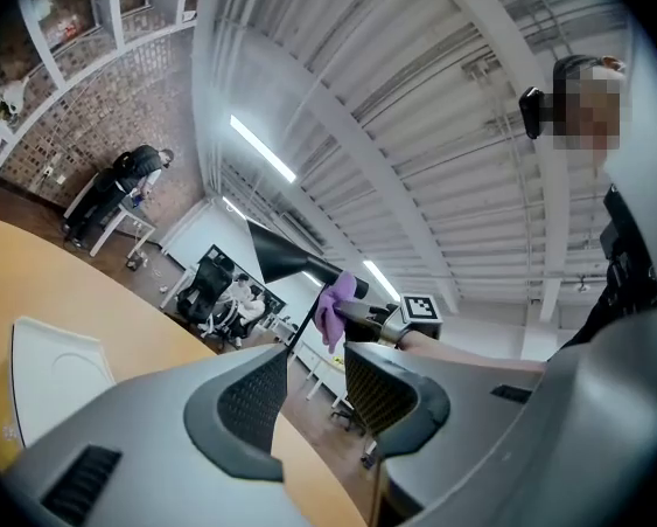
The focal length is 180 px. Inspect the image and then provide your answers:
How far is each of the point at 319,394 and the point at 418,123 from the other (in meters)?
4.423

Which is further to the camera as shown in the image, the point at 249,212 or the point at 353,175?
the point at 249,212

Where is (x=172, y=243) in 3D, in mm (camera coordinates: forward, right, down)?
(3781, -4244, -487)

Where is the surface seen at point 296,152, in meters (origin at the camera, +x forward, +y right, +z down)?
(2.348, -0.462, -1.675)

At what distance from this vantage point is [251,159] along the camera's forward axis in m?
2.909

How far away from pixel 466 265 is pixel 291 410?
128.24 inches

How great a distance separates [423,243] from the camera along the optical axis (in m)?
2.271

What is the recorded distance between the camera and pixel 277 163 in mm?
1871

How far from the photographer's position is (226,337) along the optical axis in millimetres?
2413

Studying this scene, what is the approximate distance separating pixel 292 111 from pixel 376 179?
140.3cm

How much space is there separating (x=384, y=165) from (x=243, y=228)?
4.240m

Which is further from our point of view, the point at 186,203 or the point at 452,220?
the point at 186,203

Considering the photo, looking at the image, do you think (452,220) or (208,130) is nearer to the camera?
(452,220)

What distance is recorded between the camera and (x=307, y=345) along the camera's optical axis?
3385mm

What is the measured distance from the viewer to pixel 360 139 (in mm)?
1635

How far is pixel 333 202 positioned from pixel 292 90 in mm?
1826

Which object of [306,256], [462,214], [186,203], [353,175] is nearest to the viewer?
[306,256]

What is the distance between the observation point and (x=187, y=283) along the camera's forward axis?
76.93 inches

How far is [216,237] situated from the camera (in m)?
4.357

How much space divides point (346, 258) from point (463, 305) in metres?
2.570

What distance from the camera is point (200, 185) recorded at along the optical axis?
375.9 centimetres

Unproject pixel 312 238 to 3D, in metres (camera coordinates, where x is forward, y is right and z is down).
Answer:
(4.059, -0.380, -0.571)

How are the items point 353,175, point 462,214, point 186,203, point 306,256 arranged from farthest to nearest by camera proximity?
1. point 186,203
2. point 353,175
3. point 462,214
4. point 306,256
